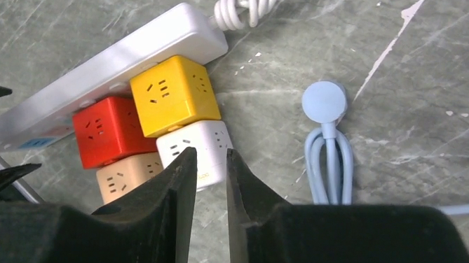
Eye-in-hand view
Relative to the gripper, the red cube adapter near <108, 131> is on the left.
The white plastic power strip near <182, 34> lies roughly 13.4 centimeters from the fingertips.
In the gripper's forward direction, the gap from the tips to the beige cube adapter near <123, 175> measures 6.7 centimeters.
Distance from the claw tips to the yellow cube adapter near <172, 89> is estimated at 13.5 centimeters.
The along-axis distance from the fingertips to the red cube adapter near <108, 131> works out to 9.8 centimeters.
